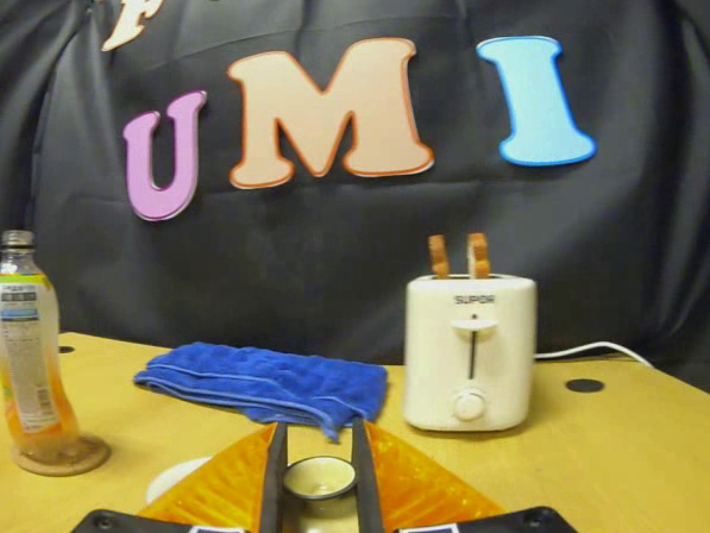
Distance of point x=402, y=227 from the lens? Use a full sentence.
From the viewpoint of this photo, point x=402, y=227 is 72.6 centimeters away.
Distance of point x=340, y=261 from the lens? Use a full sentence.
From the viewpoint of this photo, point x=340, y=261 is 75.0 centimeters away.
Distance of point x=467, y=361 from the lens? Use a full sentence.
From the viewpoint of this photo, point x=467, y=361 is 36.4 centimeters away.
